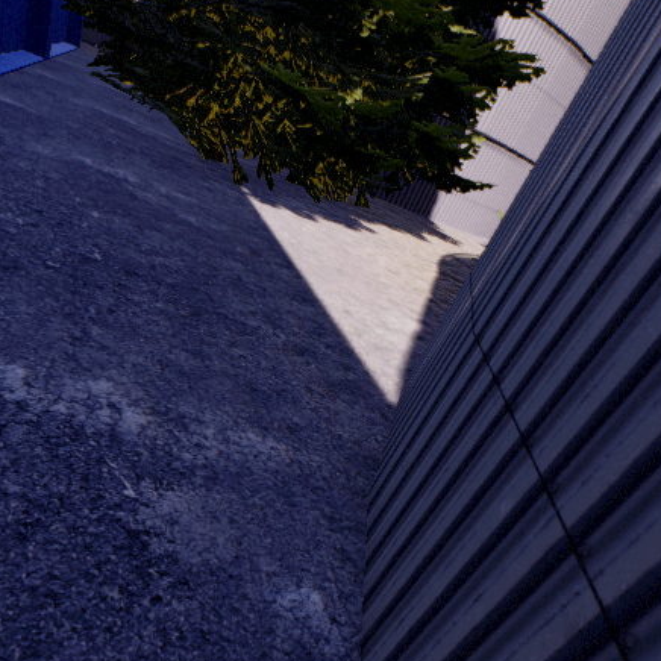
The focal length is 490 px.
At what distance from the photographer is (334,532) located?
2059 millimetres

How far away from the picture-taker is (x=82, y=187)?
4.94 metres

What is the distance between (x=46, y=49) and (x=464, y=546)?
16.0 metres

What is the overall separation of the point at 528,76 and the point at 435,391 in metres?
11.6

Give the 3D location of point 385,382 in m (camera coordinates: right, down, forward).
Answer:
(0.41, 0.42, 3.74)

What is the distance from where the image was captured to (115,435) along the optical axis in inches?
79.4

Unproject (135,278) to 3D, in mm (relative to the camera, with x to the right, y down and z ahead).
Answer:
(-1452, -370, 3544)

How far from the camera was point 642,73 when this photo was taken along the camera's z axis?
1699 mm

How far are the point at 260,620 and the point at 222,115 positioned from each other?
8370 millimetres

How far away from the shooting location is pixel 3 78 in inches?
334

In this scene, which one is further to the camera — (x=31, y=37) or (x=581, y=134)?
(x=31, y=37)

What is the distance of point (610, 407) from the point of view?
3.39 ft

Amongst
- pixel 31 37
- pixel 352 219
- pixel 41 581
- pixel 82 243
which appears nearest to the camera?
pixel 41 581

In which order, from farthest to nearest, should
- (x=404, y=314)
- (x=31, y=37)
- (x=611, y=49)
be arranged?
(x=31, y=37) → (x=404, y=314) → (x=611, y=49)

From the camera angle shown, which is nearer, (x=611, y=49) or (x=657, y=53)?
(x=657, y=53)

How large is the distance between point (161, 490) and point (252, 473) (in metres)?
0.46

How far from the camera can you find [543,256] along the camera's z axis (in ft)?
5.71

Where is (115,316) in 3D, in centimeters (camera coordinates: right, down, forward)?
(-134, -8, 294)

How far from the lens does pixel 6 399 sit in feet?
6.35

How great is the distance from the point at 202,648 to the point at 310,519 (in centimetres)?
78

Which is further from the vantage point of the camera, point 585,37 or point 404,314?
point 585,37

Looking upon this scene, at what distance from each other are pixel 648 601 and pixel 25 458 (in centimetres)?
191

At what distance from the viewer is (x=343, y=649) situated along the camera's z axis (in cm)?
157
